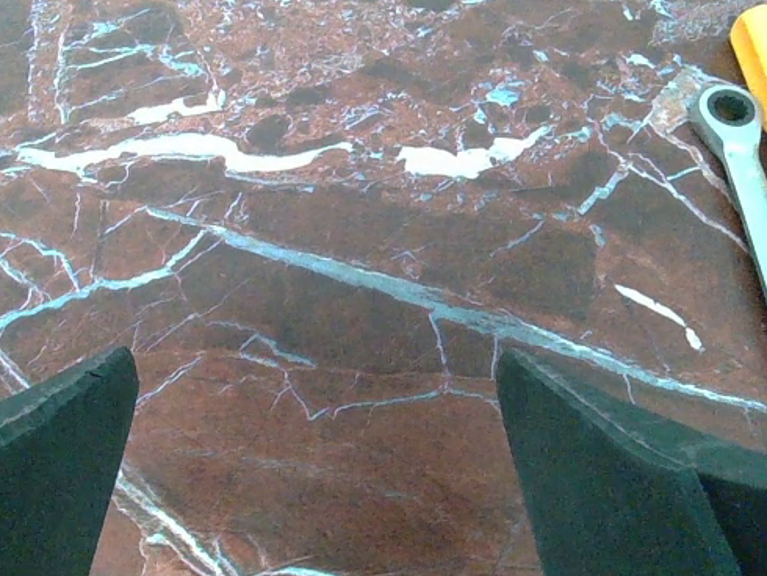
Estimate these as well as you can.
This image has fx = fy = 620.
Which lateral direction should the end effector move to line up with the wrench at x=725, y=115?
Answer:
Right.
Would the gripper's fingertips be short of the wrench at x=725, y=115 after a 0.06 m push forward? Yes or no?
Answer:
Yes.
